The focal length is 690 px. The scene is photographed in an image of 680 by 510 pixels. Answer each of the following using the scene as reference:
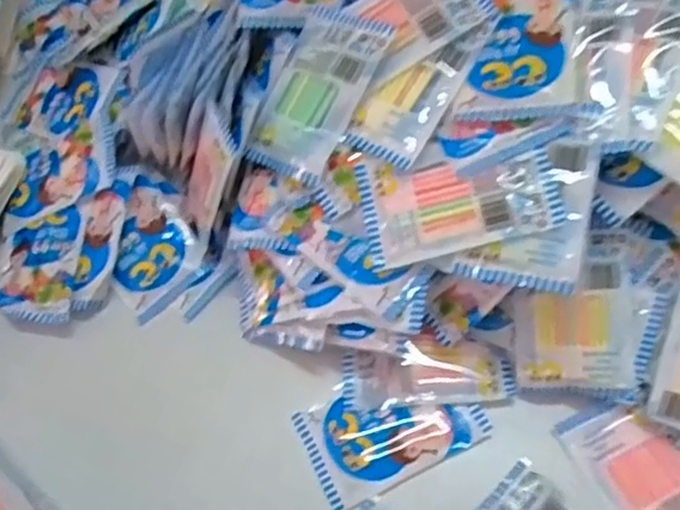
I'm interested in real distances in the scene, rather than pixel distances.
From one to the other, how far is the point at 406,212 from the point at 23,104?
0.333 m

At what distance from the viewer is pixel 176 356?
1.751ft

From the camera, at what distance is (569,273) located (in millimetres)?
355

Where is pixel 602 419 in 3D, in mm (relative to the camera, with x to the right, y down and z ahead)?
(154, 97, 404)

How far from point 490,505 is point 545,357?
9.1 centimetres

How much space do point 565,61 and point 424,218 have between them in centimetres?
11.4

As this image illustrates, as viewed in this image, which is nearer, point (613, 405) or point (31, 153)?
point (613, 405)

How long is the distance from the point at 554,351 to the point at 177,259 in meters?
0.249

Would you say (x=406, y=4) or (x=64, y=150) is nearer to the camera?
(x=406, y=4)

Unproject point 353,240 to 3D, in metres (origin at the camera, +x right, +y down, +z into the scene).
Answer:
(0.008, -0.009, 0.393)

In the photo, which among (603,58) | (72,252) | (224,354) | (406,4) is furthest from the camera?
(224,354)

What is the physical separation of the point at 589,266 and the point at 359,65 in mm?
176

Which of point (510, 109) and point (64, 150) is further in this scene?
point (64, 150)

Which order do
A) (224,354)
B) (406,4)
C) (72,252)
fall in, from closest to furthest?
(406,4) → (72,252) → (224,354)

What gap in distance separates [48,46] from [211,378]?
0.297 metres

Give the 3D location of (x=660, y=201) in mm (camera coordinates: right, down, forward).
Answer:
(183, -30, 392)

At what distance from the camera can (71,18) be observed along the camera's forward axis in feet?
1.830

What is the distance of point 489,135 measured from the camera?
0.378 meters

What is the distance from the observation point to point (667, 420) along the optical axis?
1.274ft

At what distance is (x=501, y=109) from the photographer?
0.376 meters

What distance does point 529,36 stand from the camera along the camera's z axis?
0.380m

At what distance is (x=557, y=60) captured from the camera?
1.227ft

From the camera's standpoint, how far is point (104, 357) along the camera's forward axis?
1.624ft
